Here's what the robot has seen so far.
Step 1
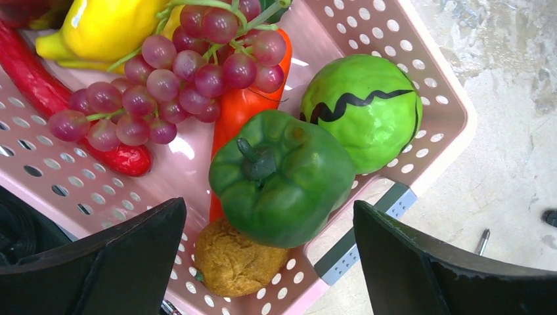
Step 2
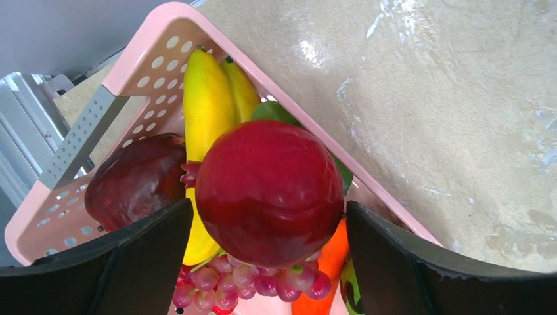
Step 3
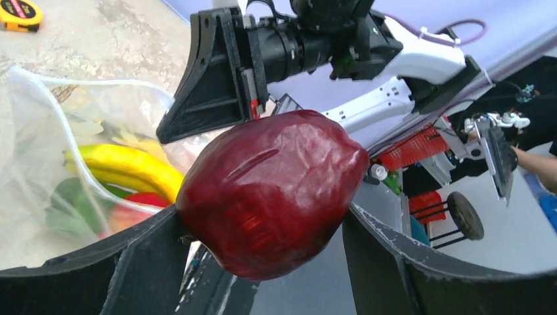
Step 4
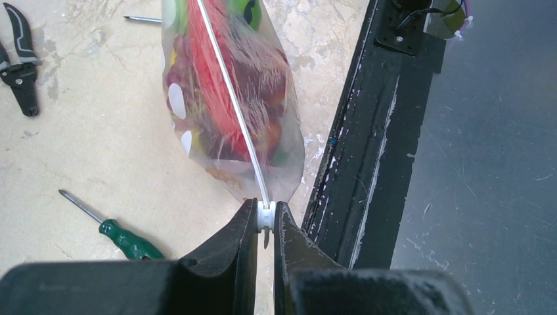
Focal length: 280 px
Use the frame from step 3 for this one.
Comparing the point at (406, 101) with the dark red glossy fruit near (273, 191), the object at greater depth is the point at (406, 101).
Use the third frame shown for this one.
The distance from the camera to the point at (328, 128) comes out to 4.8 in.
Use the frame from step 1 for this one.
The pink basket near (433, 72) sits 6.8 in from the camera.
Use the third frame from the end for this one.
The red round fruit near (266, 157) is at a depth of 4.6 in.
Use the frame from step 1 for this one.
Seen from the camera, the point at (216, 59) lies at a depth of 6.5 in.
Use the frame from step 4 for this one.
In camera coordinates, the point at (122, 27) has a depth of 16.2 in.
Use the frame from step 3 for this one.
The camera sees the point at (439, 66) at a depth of 16.7 in.
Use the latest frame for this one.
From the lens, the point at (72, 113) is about 14.6 in away.
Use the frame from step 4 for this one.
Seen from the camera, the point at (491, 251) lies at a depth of 14.8 in.
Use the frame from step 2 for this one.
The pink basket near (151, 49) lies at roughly 6.0 in from the camera.
